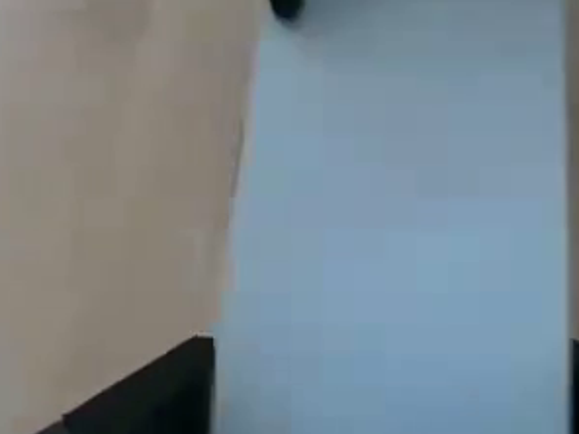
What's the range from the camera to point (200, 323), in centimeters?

14 cm

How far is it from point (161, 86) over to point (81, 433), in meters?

0.10 m

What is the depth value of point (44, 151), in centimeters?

15 cm

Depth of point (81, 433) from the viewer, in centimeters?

7 cm

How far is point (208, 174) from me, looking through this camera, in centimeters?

15 cm

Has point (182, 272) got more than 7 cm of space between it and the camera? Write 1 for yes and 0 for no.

1

